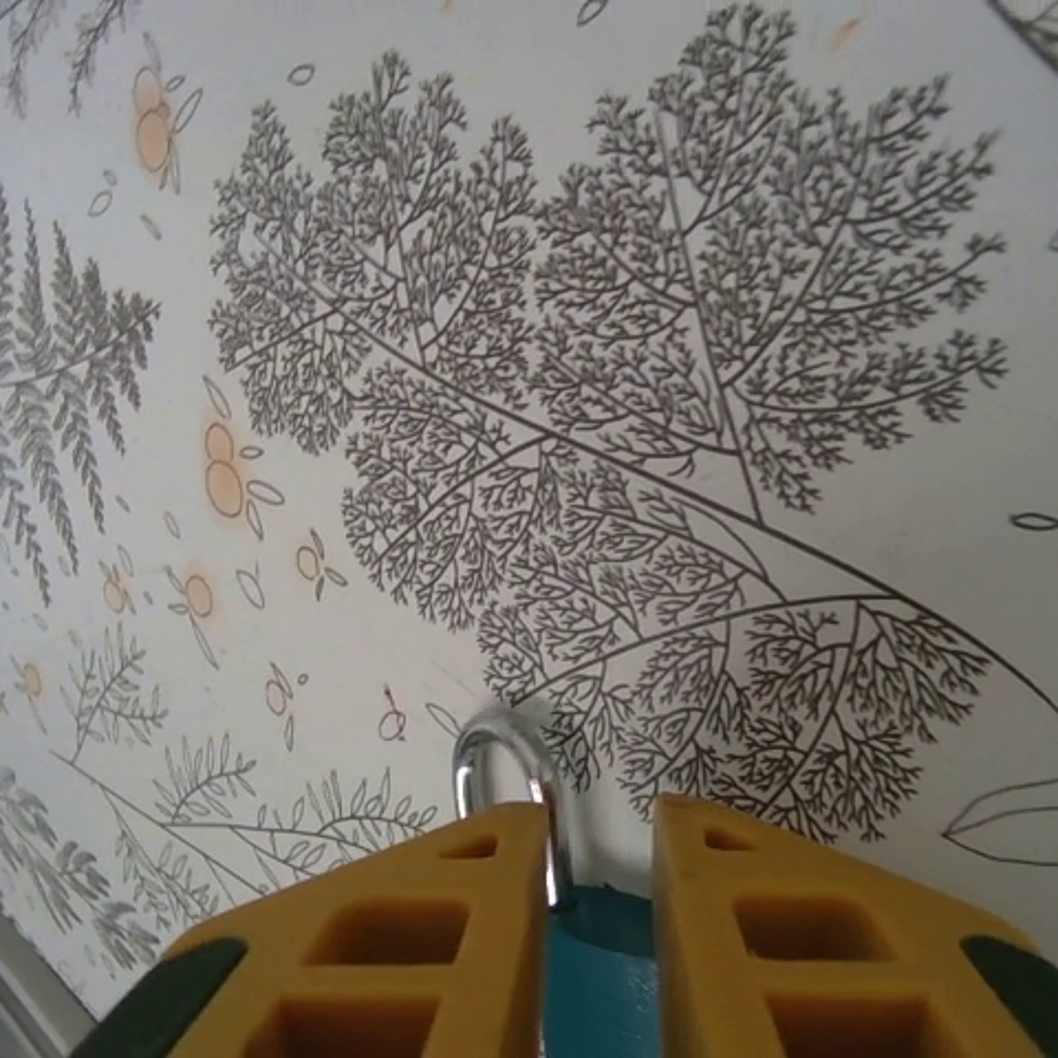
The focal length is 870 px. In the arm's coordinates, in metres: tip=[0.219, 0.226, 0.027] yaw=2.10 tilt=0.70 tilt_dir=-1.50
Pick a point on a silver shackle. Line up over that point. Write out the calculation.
Silver shackle: pixel (508, 717)
Where the gripper would land: (671, 793)
Offset right in the image ≈ -0.026 m
Offset up in the image ≈ 0.003 m
Image right, in the arm's axes = (cos(yaw), sin(yaw)) = (cos(2.10), sin(2.10)) = (-0.505, 0.863)
Image up, in the arm's axes = (-sin(yaw), cos(yaw)) = (-0.863, -0.505)
Move = offset right * image right + offset up * image up = -0.026 * (-0.505, 0.863) + 0.003 * (-0.863, -0.505) = (0.011, -0.024) m
Goal = tip + move = (0.219, 0.226) + (0.011, -0.024) = (0.230, 0.202) m
Length of the move = sqrt(0.011^2 + (-0.024)^2) = 0.026 m
Lined up to begin with (within 0.02 m)? 0.026 >= 0.02, so no
